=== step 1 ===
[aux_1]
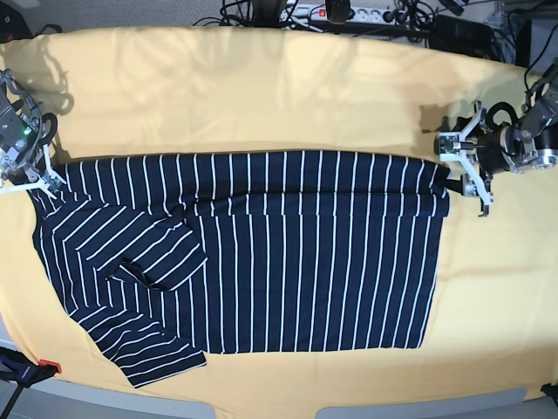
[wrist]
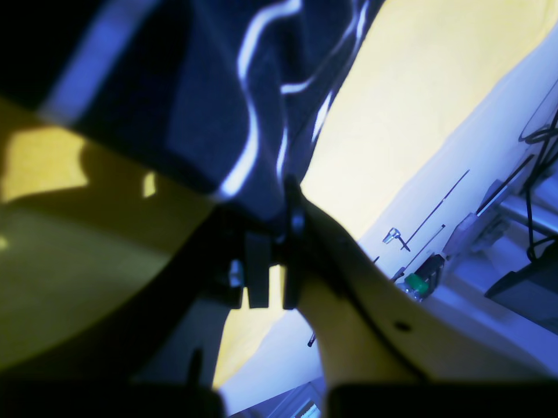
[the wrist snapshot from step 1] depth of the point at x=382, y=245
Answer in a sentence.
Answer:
Measured from the camera, the point at x=382, y=245 is 335 millimeters away.
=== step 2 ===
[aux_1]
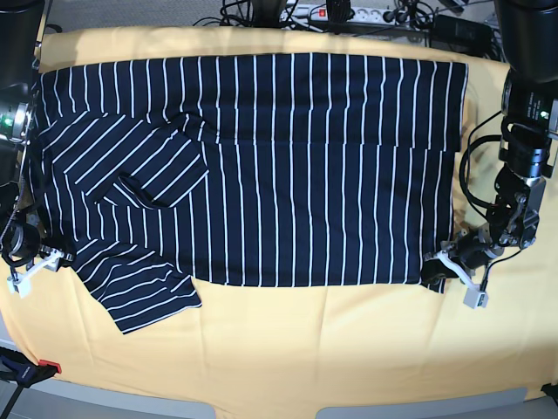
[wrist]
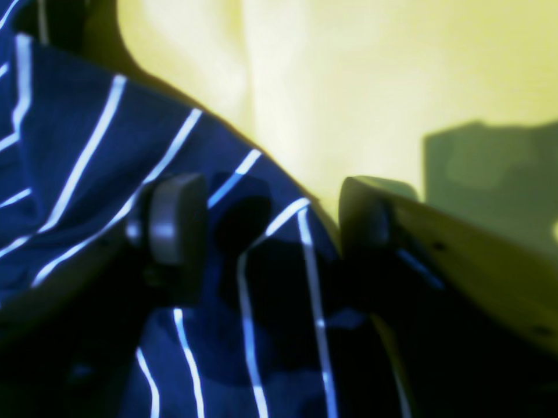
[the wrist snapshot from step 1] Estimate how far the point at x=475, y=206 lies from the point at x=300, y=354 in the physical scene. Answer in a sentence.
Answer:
The point at x=475, y=206 lies at a distance from the point at x=300, y=354 of about 437 millimeters.
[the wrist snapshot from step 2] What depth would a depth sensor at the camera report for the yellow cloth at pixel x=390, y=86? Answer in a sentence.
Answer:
The yellow cloth at pixel x=390, y=86 sits 111 millimeters from the camera.
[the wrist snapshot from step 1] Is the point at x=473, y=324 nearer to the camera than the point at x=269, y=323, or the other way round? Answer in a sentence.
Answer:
Depth-wise, of the point at x=269, y=323 and the point at x=473, y=324, the nearer is the point at x=269, y=323.
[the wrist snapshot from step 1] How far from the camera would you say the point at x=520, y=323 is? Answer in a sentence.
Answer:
The camera sees the point at x=520, y=323 at a depth of 1114 millimeters.
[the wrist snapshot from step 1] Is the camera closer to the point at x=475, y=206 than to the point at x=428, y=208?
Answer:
No.
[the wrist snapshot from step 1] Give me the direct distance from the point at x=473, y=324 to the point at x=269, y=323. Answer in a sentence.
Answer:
The distance from the point at x=473, y=324 to the point at x=269, y=323 is 1197 millimeters.
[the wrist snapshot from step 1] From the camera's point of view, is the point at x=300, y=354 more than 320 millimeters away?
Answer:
Yes.
